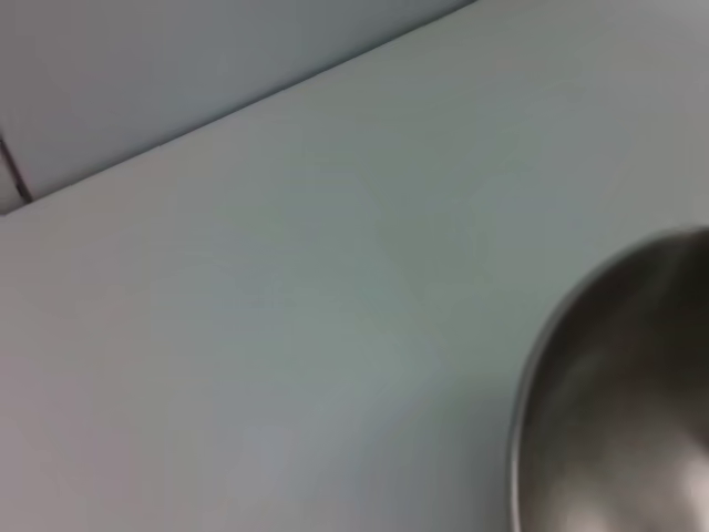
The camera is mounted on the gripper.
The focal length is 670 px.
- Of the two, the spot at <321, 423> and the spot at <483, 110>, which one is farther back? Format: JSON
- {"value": "spot at <483, 110>"}
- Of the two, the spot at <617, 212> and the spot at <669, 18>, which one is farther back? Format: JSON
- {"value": "spot at <669, 18>"}
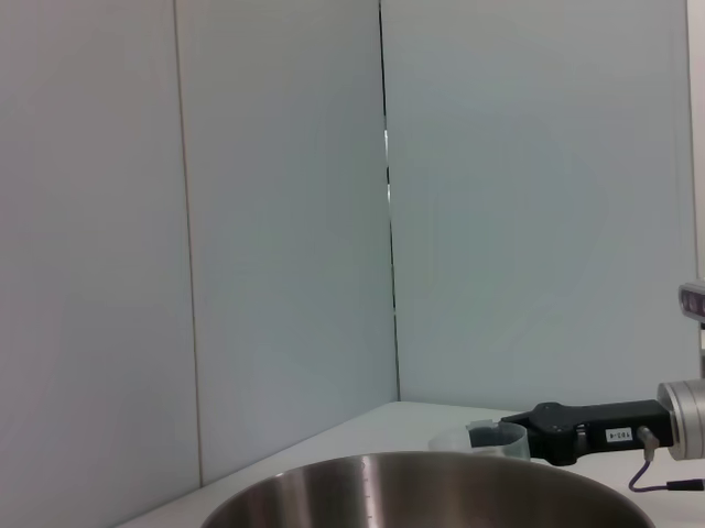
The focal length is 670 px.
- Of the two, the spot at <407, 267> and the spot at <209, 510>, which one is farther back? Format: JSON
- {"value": "spot at <407, 267>"}
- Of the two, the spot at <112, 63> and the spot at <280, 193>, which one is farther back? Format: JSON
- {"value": "spot at <280, 193>"}
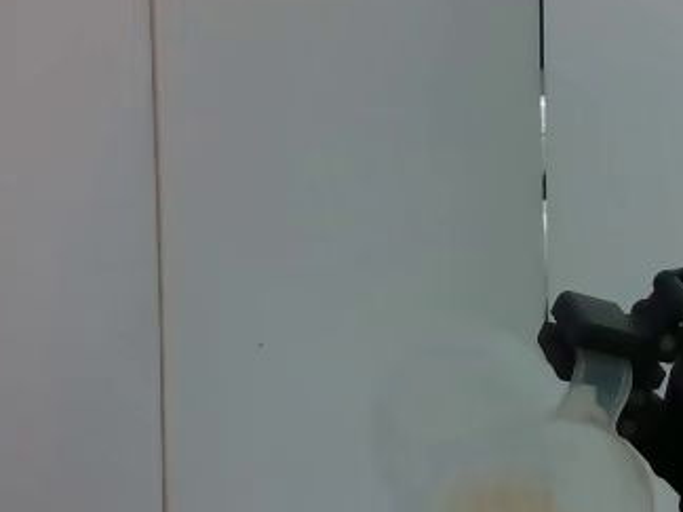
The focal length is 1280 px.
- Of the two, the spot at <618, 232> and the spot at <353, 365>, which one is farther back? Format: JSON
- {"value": "spot at <618, 232>"}
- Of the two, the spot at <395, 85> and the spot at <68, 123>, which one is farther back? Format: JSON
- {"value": "spot at <395, 85>"}
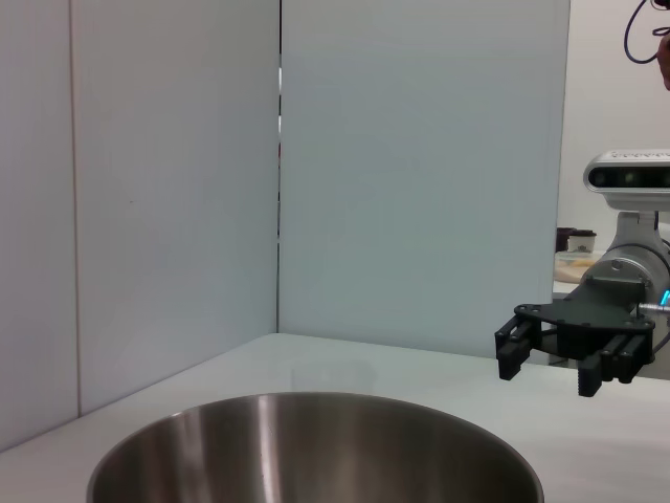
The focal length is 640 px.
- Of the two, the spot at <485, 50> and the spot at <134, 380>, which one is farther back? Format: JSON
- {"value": "spot at <485, 50>"}
